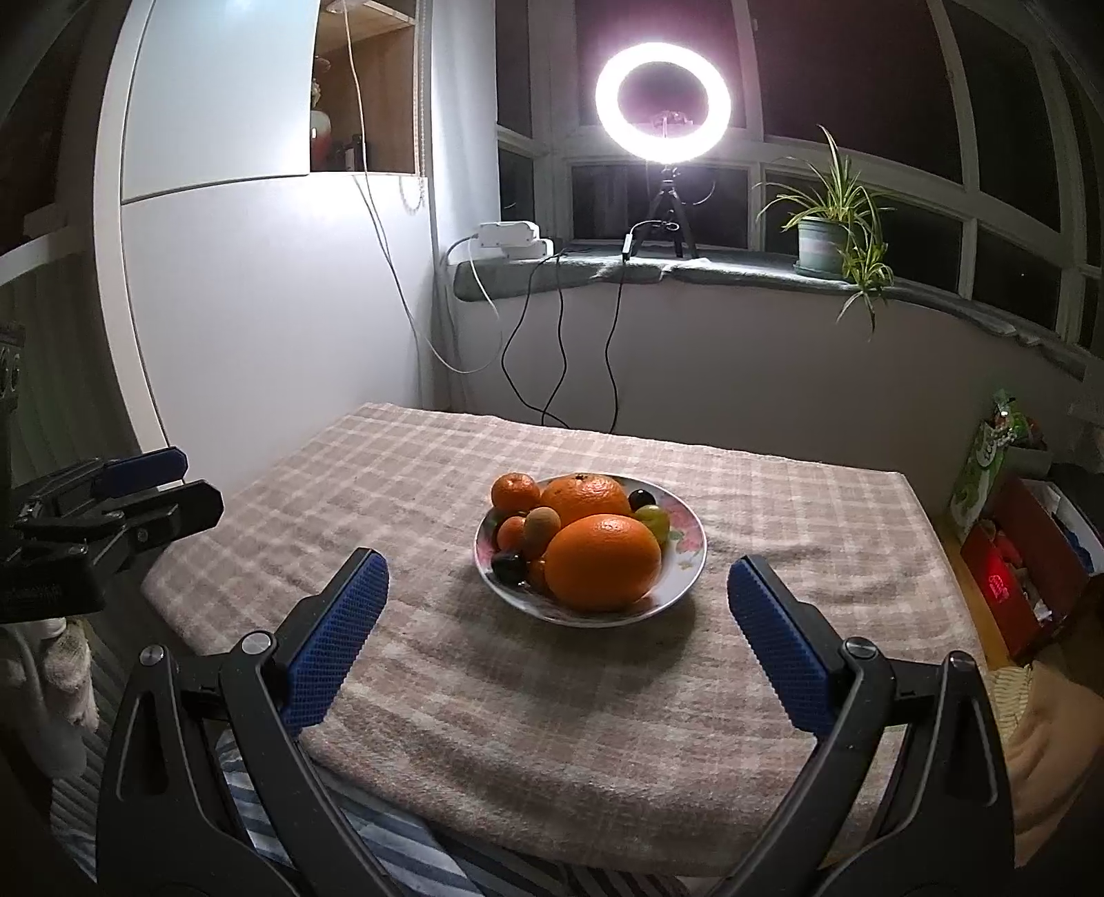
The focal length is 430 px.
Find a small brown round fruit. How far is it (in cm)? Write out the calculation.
Pixel: (542, 524)
Opposite edges: (523, 553), (552, 509)
Apparent size = √((552 − 523)² + (553 − 509)²) = 53 px
True size ≈ 3.8 cm
Distance from the camera = focal length × true size / apparent size = 430 × 3.8 / 53 = 30.8 cm
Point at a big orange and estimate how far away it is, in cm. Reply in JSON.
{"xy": [604, 562], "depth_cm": 25.0}
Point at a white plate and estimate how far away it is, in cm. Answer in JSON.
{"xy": [684, 553], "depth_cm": 30.8}
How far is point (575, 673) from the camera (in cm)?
24.2
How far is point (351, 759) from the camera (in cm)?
17.7
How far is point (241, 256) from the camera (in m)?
0.410
